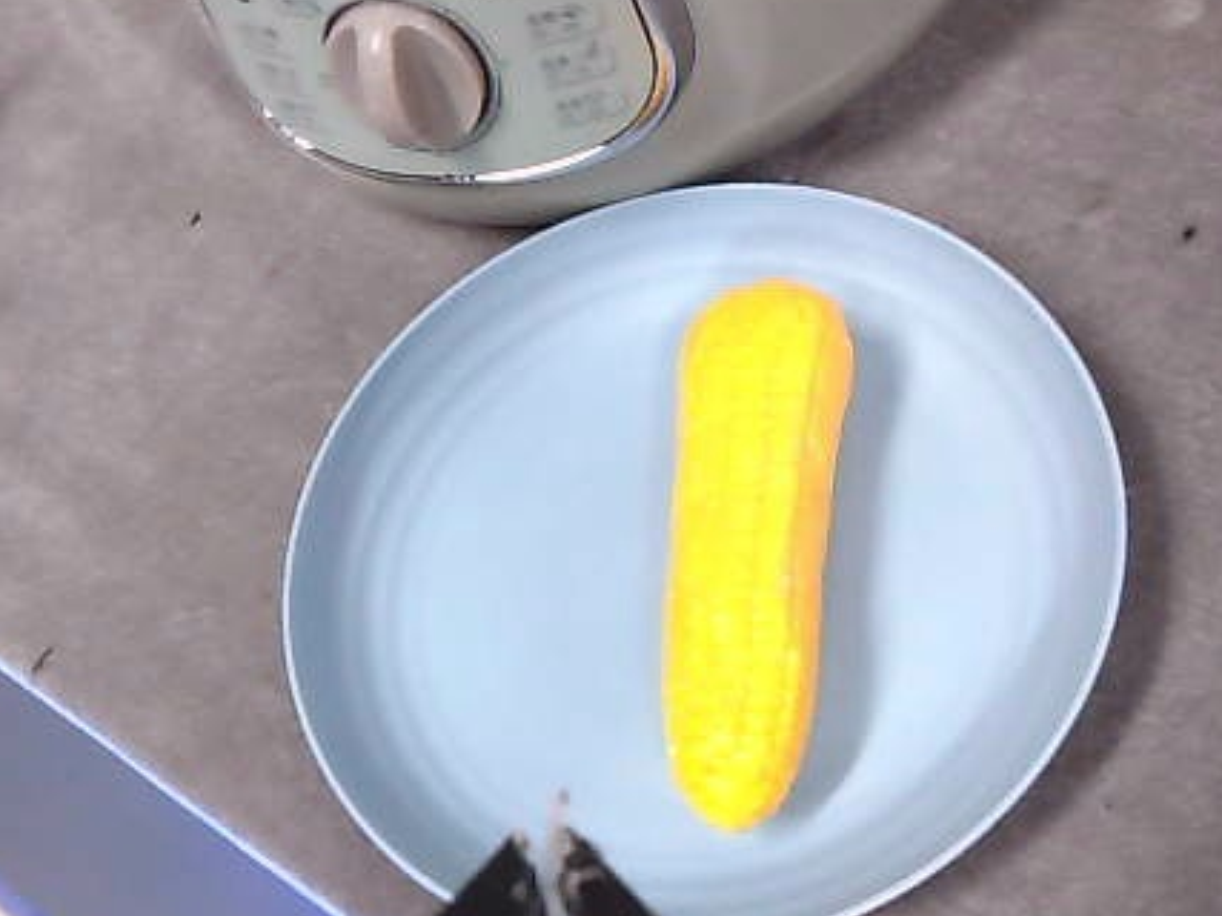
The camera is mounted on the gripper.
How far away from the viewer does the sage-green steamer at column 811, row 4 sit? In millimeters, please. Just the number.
308

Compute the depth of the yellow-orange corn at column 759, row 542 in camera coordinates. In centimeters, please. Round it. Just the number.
29

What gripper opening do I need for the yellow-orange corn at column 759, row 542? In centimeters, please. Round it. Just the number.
3

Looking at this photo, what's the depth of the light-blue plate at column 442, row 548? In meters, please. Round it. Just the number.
0.35

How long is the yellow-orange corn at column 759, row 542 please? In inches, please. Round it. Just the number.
5

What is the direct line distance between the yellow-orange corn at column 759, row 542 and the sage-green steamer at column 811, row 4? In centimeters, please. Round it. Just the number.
13

